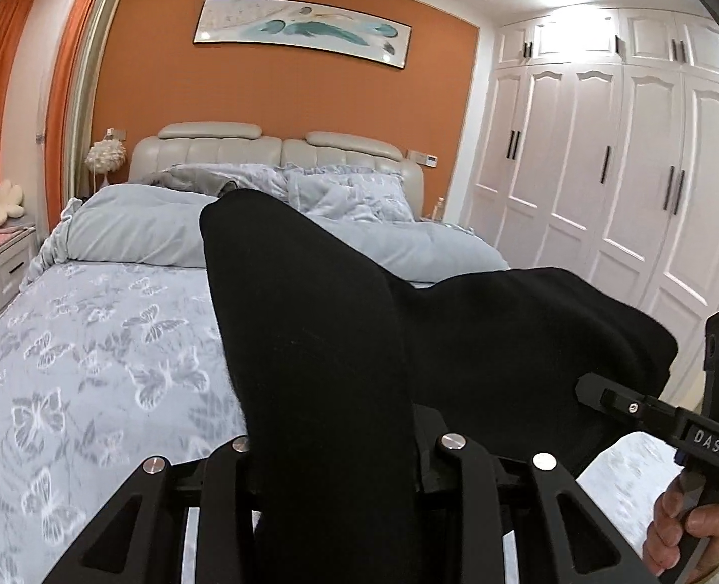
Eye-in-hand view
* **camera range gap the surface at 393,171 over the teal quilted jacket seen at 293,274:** teal quilted jacket not visible
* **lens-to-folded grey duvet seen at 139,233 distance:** 795 millimetres
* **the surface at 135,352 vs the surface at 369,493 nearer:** the surface at 369,493
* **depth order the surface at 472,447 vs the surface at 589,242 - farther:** the surface at 589,242
